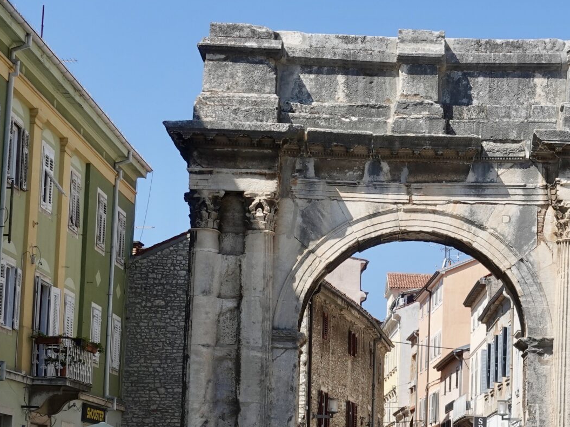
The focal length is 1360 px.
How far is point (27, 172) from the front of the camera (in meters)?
32.1

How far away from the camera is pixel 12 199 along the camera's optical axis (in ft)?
102

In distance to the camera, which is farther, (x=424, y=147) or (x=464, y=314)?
(x=464, y=314)

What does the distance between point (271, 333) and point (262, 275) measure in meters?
0.91

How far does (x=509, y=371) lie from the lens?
4334 cm

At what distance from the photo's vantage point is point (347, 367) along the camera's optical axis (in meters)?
55.8

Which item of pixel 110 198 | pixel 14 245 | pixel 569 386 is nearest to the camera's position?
pixel 569 386

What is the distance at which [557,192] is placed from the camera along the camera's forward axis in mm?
20960

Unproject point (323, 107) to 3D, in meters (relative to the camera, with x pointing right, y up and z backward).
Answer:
(0.62, 1.69, -22.07)

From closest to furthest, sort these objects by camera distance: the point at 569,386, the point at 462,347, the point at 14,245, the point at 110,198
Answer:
the point at 569,386 → the point at 14,245 → the point at 110,198 → the point at 462,347

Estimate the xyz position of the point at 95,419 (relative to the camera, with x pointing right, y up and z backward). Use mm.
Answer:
(-5167, -5660, -37824)

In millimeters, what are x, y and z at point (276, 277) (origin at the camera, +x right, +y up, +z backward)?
(-132, -997, -21435)

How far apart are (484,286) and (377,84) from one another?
102 feet

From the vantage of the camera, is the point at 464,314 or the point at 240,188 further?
the point at 464,314

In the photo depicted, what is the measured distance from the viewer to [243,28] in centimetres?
2216

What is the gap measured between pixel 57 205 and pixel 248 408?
1495cm

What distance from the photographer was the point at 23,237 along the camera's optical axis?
31969mm

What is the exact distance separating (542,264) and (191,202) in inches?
220

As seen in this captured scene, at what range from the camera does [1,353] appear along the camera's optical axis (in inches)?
1209

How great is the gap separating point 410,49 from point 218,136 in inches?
134

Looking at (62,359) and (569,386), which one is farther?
(62,359)

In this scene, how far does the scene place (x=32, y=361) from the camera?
32.8 m

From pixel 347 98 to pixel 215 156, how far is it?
2.38m
